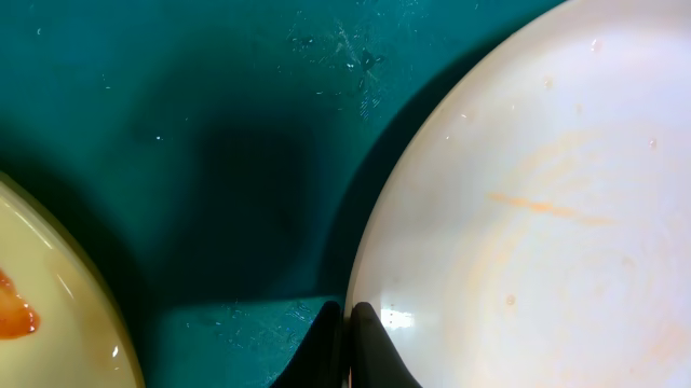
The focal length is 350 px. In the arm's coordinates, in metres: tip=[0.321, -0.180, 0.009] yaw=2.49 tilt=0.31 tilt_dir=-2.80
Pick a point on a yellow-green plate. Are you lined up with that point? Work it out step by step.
Yellow-green plate: at (44, 302)
Where the gripper would land: (337, 297)
Offset right in the picture ≈ -0.077 m
Offset up in the picture ≈ 0.007 m
Picture right, in the arm's axes = (cos(yaw), sin(yaw)) = (cos(2.49), sin(2.49)) = (-0.795, 0.606)
Picture up, in the arm's axes = (-sin(yaw), cos(yaw)) = (-0.606, -0.795)
Move = offset right × picture right + offset up × picture up = -0.077 × (-0.795, 0.606) + 0.007 × (-0.606, -0.795) = (0.057, -0.052) m
Target = tip + move = (0.321, -0.180) + (0.057, -0.052) = (0.378, -0.232) m
Distance to move = √(0.057² + (-0.052)²) = 0.077 m
Lined up (within 0.02 m)? 0.077 ≥ 0.02, so no
